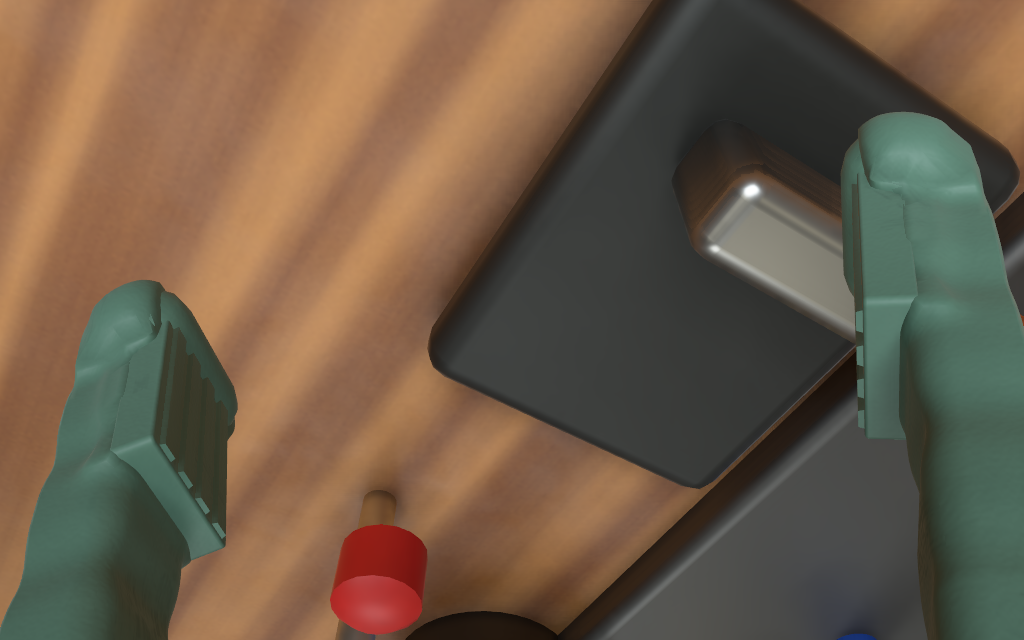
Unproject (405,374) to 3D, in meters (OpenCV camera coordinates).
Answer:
(-0.045, 0.023, 0.361)

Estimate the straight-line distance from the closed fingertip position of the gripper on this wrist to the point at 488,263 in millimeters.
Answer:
167

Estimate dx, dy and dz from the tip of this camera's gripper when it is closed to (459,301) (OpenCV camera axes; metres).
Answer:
(-0.019, 0.000, 0.178)

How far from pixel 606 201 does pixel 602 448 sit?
0.379ft

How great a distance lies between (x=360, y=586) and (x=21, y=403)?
0.743 feet

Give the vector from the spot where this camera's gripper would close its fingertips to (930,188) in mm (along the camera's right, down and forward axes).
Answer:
(53, -10, -29)

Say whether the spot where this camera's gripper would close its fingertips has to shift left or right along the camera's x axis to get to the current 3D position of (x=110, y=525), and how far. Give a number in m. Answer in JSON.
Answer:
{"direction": "left", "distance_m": 0.046}

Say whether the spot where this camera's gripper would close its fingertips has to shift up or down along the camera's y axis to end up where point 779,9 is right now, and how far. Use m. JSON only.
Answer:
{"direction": "up", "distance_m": 0.084}

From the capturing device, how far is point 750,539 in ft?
1.278

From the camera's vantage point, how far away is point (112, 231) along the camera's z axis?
322mm

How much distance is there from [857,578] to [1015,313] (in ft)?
1.182

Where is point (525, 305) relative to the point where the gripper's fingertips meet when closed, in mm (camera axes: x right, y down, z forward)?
(5, 2, 168)

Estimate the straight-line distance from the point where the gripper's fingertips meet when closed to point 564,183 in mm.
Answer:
149

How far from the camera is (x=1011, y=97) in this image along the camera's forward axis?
0.290m

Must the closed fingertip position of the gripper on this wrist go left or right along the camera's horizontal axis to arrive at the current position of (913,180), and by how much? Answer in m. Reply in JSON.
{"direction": "right", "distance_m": 0.051}

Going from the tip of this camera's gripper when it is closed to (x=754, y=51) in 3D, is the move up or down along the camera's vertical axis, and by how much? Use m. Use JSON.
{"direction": "up", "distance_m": 0.073}

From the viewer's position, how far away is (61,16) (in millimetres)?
276

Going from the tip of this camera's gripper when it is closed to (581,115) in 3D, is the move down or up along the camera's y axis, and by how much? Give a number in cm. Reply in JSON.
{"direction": "up", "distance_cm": 6.0}

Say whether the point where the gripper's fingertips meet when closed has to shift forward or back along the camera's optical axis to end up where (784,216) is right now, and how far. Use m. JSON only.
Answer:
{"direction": "forward", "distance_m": 0.092}

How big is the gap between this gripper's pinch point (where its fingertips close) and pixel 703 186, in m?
0.123
